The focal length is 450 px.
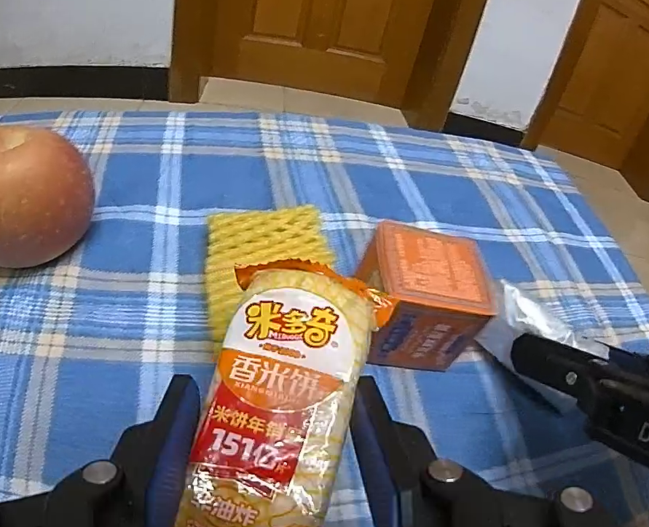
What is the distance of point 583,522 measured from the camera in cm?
6.0

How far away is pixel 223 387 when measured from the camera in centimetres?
10.8

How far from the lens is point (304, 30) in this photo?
149.3 cm

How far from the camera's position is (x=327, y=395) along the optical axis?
109 mm

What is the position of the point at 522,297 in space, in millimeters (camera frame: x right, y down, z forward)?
(94, 15, 197)

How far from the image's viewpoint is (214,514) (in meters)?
0.090

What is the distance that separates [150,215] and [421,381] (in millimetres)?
160

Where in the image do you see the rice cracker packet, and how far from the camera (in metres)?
(277, 410), 0.105 metres

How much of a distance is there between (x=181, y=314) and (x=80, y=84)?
5.023 ft

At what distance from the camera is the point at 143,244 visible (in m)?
0.210

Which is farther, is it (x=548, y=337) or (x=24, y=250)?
(x=548, y=337)

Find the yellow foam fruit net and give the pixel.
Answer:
[266, 243]

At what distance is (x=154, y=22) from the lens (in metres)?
1.211

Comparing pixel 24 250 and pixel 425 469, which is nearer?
pixel 425 469

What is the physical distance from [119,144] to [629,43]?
2162 millimetres

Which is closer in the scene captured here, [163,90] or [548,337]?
[548,337]

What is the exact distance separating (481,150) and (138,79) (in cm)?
136.3

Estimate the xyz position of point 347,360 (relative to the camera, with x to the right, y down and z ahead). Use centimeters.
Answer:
(0.6, 2.5, 11.6)

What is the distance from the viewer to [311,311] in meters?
0.121
